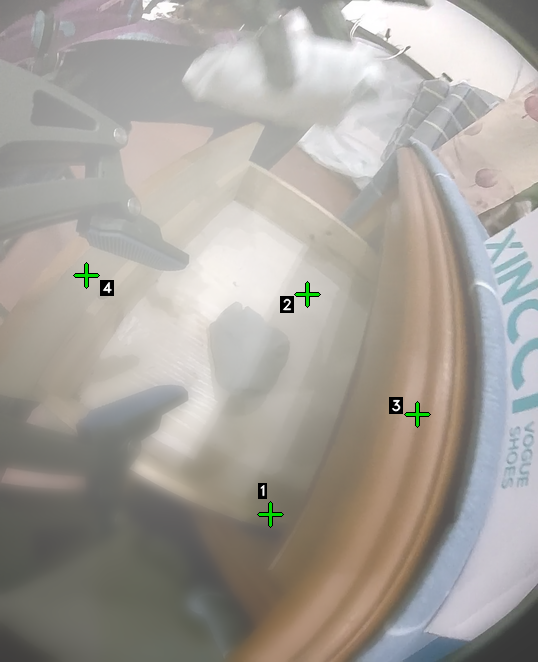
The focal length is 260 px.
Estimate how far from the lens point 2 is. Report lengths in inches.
14.4 inches
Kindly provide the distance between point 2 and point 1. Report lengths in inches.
11.4 inches
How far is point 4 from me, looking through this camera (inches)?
5.7 inches
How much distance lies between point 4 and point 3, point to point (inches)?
7.7 inches
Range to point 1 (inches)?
7.4 inches
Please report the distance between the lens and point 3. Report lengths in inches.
2.7 inches
